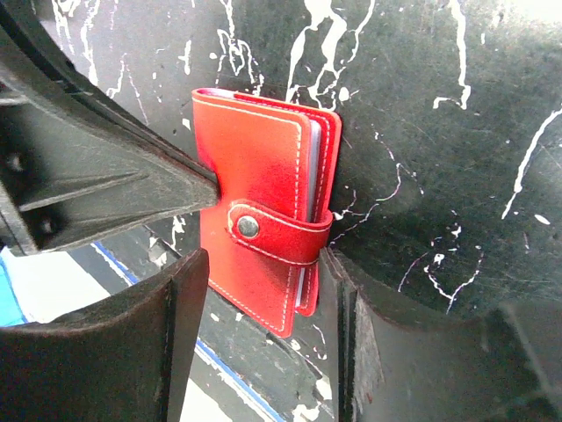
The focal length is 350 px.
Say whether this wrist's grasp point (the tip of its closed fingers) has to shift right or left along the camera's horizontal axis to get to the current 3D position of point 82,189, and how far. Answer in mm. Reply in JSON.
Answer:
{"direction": "left", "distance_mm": 73}

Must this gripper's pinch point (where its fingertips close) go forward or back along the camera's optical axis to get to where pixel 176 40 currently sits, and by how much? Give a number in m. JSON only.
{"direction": "forward", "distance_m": 0.027}

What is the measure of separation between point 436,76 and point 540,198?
0.050 meters

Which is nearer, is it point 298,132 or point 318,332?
point 298,132

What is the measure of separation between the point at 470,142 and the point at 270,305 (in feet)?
0.358

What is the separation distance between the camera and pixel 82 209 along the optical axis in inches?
5.91

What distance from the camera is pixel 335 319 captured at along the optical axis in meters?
0.106

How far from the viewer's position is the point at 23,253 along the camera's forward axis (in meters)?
0.141

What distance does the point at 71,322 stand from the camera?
67mm

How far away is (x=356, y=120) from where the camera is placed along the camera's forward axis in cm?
13.4

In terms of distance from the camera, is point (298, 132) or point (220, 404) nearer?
point (298, 132)

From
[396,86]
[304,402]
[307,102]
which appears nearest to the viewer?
[396,86]

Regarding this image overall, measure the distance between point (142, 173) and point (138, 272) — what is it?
0.599 feet

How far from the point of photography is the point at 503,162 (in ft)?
0.358

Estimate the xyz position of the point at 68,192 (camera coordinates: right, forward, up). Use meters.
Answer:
(-0.085, 0.137, 0.009)

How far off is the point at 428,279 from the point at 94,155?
5.62 inches

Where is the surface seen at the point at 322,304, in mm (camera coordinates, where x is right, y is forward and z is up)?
(16, 134, -35)

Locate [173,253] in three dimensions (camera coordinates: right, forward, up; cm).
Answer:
(-8.0, 25.5, -2.9)

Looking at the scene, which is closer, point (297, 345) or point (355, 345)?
point (355, 345)

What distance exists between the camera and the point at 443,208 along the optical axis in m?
0.125

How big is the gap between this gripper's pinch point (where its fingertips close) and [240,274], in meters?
0.031

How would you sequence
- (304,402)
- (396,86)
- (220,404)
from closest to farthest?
(396,86), (304,402), (220,404)

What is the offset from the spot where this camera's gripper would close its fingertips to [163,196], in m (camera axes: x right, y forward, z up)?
(-0.045, 0.007, 0.025)

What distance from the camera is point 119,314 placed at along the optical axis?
0.074 m

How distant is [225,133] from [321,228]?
2.29 inches

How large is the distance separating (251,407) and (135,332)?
221 millimetres

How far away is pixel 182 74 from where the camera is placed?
0.182m
